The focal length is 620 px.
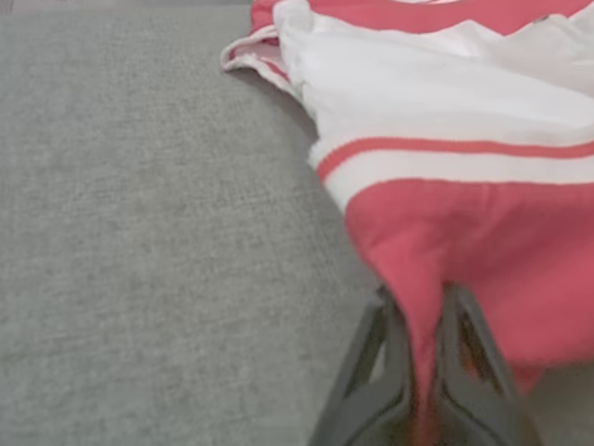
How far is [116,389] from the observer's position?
12.2 centimetres

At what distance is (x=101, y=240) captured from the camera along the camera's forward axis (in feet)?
0.50

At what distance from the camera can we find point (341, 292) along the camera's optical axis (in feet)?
0.45

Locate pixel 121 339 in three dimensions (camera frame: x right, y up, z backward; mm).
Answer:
(-34, -23, -130)

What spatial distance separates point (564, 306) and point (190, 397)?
0.243 feet

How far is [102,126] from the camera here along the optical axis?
192mm

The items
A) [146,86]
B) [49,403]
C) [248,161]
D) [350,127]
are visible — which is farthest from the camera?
[146,86]

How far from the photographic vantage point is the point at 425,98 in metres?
0.16

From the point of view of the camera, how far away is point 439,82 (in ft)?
0.56

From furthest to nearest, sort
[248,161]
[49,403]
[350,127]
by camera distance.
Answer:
[248,161]
[350,127]
[49,403]

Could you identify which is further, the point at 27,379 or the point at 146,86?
the point at 146,86

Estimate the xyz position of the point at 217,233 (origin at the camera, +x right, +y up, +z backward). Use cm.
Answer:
(-1.8, -0.3, -15.4)

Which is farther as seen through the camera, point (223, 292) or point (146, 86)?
point (146, 86)

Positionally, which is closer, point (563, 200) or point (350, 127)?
point (563, 200)

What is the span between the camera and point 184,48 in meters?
0.24

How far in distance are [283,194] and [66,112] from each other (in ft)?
0.25

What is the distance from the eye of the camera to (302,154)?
7.05 inches

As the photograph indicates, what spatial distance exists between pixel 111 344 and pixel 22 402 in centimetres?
1.8

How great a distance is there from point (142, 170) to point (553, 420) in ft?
0.40

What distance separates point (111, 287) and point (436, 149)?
0.08 meters

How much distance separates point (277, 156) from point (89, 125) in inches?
2.22

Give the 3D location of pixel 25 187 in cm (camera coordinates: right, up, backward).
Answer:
(-6.6, 0.9, -16.9)

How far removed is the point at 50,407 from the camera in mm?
120
